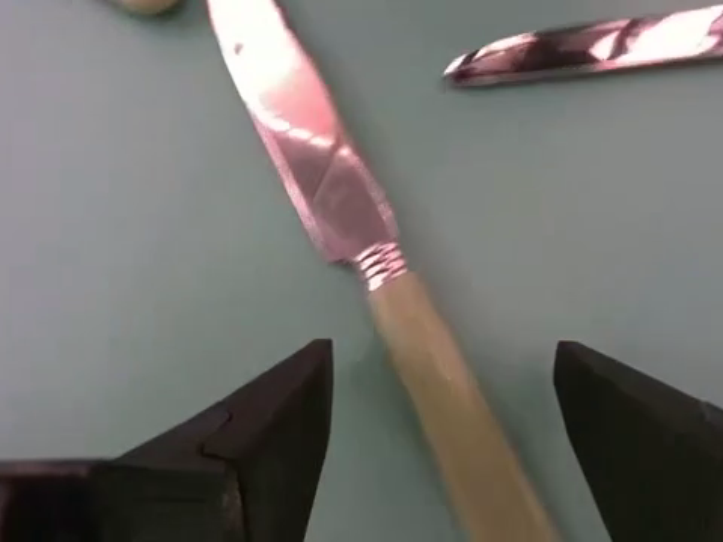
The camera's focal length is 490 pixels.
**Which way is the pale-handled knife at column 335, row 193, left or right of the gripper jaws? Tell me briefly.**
left

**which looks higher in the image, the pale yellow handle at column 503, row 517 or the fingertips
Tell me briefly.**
In the image, the fingertips appear higher than the pale yellow handle at column 503, row 517.

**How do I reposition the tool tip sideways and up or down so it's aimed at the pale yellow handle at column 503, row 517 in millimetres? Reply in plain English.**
12 mm to the right and 29 mm down in the gripper's own frame.

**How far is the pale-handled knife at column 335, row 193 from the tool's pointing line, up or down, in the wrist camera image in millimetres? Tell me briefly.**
34 mm up relative to the gripper axis.

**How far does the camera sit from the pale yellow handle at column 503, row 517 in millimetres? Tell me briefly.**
Its depth is about 104 mm.

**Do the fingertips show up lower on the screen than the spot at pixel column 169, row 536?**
No.

